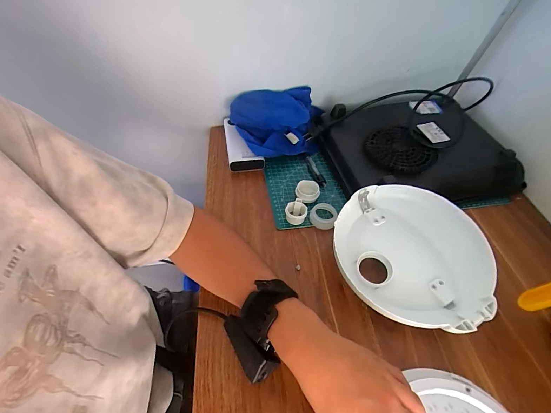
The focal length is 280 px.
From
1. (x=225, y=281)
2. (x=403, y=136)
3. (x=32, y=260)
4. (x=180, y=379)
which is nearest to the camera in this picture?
(x=32, y=260)

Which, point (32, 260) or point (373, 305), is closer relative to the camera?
point (32, 260)

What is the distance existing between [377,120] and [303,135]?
0.506 ft

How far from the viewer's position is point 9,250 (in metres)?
0.200

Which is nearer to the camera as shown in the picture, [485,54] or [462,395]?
[462,395]

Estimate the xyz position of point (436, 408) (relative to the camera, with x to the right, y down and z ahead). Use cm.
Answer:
(17.3, 21.7, 29.8)

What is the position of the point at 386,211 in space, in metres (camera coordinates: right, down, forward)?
(0.170, 0.008, 0.428)

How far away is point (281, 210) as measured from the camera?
470mm

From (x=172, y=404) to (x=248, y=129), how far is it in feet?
1.544

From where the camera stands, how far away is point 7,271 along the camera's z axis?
19.7 centimetres

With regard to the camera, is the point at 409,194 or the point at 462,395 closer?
the point at 462,395

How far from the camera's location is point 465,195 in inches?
19.21

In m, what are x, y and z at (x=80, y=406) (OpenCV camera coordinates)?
(-0.178, 0.183, 0.253)

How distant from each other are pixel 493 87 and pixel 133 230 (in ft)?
2.368

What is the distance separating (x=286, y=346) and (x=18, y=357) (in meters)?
0.200

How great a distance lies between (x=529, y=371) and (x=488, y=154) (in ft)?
1.116

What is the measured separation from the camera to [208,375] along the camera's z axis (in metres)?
0.312

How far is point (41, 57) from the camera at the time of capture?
71.9 centimetres

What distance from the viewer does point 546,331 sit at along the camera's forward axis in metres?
0.352

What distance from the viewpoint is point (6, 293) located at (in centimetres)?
19.3

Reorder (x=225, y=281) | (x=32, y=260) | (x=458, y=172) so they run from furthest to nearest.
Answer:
(x=458, y=172) > (x=225, y=281) > (x=32, y=260)

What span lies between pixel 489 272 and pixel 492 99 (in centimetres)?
43.9

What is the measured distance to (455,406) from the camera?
300mm
